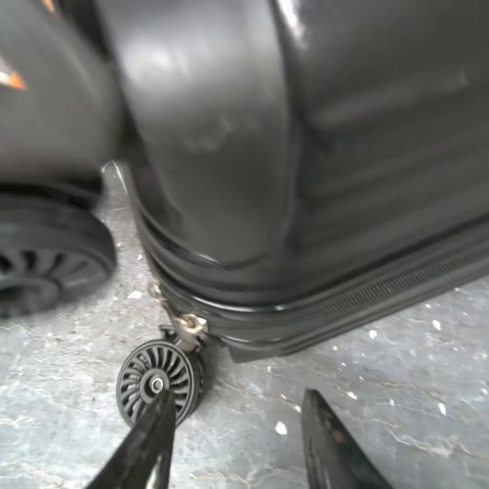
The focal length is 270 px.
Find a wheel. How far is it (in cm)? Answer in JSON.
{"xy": [159, 367], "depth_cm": 17.8}
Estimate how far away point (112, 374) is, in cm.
22.0
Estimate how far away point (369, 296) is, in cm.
14.9
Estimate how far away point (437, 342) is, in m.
0.21
